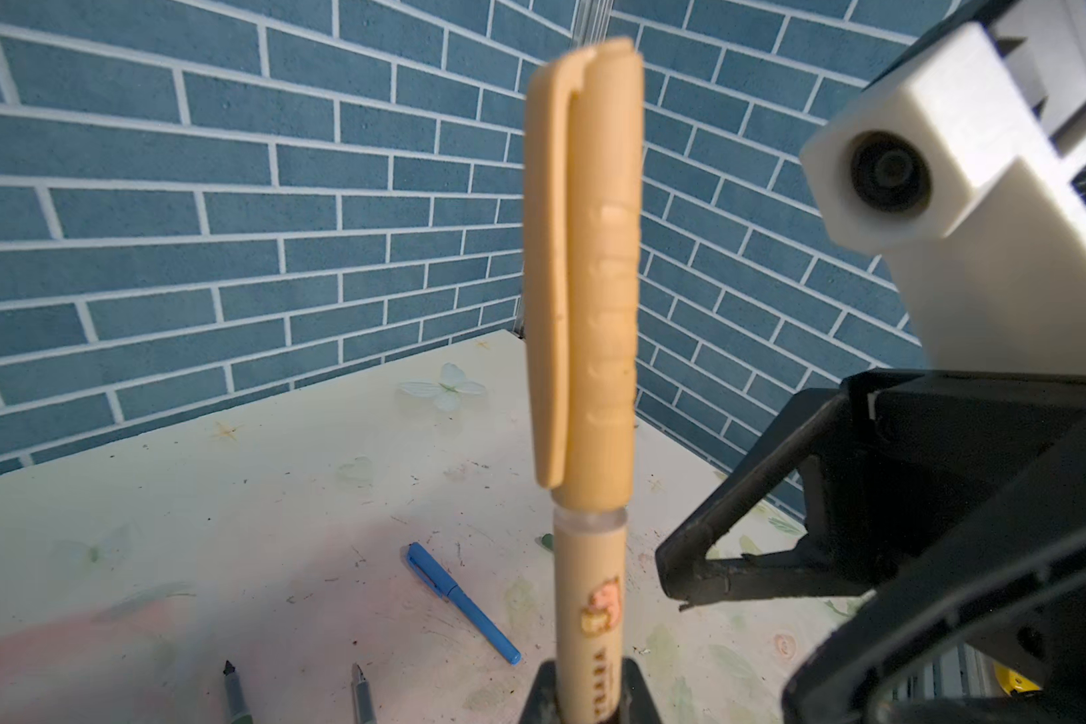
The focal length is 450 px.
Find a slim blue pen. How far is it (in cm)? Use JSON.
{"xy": [422, 561], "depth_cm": 39.7}
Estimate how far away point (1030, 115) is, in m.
0.082
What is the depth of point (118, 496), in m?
0.372
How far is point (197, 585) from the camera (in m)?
0.337
